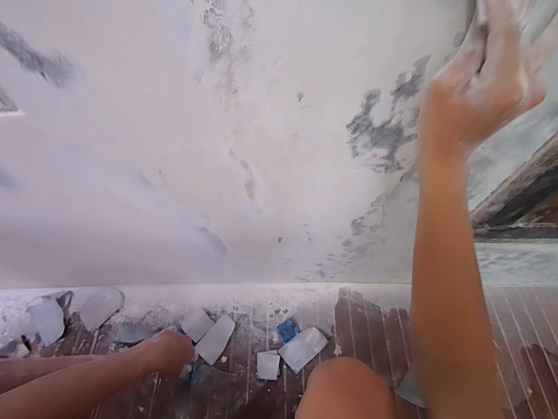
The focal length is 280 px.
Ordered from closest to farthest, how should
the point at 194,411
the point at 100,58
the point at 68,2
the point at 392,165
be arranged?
the point at 68,2
the point at 100,58
the point at 392,165
the point at 194,411

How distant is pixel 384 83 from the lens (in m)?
0.26

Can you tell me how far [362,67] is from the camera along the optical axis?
246 millimetres

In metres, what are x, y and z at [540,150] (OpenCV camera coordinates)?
(0.302, -0.068, 0.327)

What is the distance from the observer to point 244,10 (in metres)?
0.21

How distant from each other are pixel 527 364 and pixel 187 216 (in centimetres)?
80.7

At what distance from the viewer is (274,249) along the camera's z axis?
1.841ft

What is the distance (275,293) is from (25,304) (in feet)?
1.97

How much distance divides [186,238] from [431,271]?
401 mm

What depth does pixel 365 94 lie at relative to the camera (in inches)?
10.62

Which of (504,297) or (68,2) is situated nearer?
(68,2)

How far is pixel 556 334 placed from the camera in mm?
669

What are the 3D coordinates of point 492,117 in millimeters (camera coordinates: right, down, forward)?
(159, -68, 211)

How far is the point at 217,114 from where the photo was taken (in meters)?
0.29

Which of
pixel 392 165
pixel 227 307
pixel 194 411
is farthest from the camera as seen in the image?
pixel 227 307

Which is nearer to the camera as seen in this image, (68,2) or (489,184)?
(68,2)

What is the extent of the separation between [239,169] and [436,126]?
220 millimetres

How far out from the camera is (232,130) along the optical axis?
12.15 inches

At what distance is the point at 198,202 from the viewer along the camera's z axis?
1.379ft

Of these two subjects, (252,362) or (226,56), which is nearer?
(226,56)

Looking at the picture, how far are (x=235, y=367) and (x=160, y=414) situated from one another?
0.17 meters

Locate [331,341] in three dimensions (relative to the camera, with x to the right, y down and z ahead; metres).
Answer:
(0.122, 0.307, 0.658)

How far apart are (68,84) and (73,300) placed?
0.63 metres
